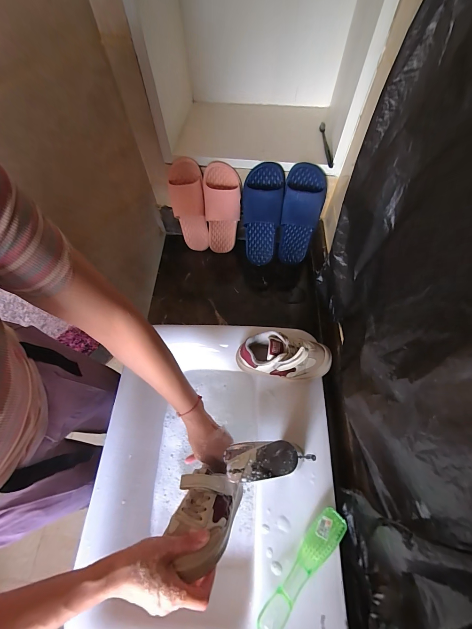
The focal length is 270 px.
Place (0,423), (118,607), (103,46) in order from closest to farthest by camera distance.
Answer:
(0,423)
(118,607)
(103,46)

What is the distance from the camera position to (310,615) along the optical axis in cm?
40.2

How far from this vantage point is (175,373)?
0.453 meters

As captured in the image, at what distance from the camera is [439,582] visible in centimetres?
24.1

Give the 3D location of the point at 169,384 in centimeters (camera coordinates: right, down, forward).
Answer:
(-11.1, 11.7, 44.6)

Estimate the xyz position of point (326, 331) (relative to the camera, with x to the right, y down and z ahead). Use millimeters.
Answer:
(236, 43, 692)

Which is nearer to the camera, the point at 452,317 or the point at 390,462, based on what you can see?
the point at 452,317

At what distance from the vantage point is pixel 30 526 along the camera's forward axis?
0.480m

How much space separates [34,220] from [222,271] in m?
0.611

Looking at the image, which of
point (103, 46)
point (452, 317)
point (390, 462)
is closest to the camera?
point (452, 317)

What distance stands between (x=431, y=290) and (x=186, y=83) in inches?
44.05

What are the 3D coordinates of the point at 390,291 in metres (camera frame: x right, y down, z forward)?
(0.176, -0.026, 0.302)

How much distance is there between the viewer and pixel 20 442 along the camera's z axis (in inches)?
14.41

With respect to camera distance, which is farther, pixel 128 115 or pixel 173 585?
pixel 128 115

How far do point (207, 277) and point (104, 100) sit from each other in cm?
46.8

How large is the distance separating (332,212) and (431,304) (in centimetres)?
62.2

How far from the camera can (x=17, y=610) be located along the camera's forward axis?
27.9cm

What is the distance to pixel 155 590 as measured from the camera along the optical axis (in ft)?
1.033

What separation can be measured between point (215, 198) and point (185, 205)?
0.324ft

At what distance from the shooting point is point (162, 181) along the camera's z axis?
72.8cm

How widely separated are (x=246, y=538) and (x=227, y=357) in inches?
13.90

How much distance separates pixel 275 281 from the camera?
813mm

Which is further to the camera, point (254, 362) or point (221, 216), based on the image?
point (221, 216)
